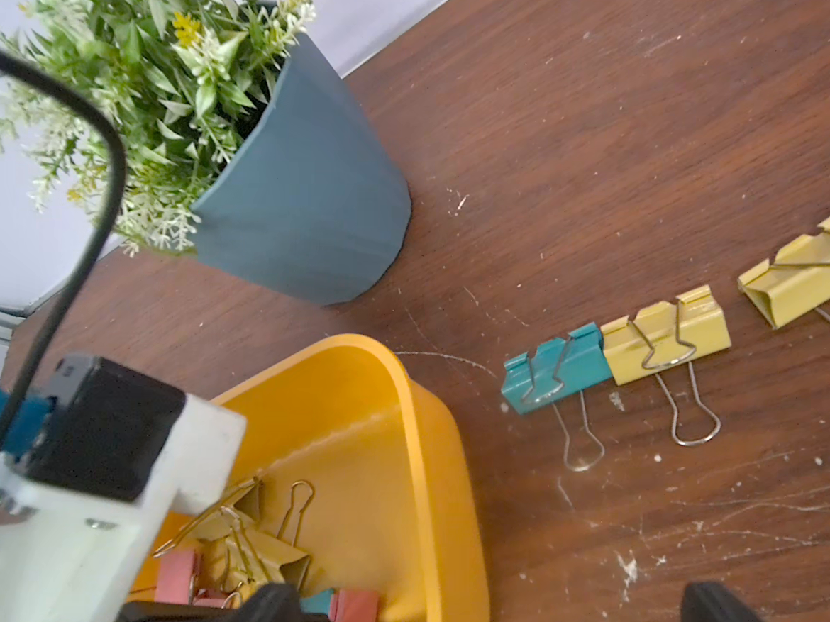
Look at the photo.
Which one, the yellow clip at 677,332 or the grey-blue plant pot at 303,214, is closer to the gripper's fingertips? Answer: yellow clip
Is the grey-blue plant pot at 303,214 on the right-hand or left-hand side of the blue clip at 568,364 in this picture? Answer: left
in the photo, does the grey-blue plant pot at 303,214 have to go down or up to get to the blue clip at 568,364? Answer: down
